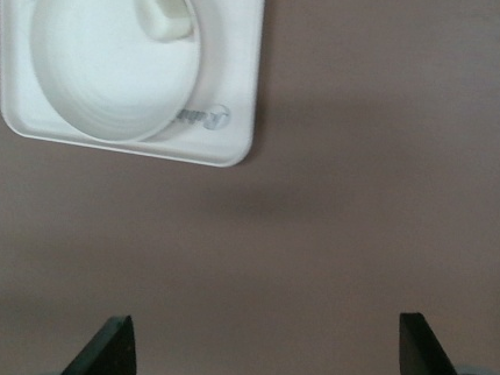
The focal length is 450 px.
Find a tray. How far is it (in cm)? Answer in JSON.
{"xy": [242, 51], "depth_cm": 45.1}
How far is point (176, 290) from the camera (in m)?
0.52
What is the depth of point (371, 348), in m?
0.47
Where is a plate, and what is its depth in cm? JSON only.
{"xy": [98, 64], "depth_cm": 49.0}
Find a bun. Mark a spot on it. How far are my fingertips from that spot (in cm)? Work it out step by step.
Where the fingertips would meet: at (267, 321), depth ≈ 16.4 cm
Bun: at (164, 7), depth ≈ 43.6 cm
Forward = object depth − fingertip depth = 43.6 − 16.4 = 27.2 cm
Right of the fingertips ≈ -11.8 cm
Down from the fingertips ≈ -20.6 cm
Distance = √(forward² + right² + down²) = √(27.2² + (-11.8)² + (-20.6)²) = 36.1 cm
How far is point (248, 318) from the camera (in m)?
0.50
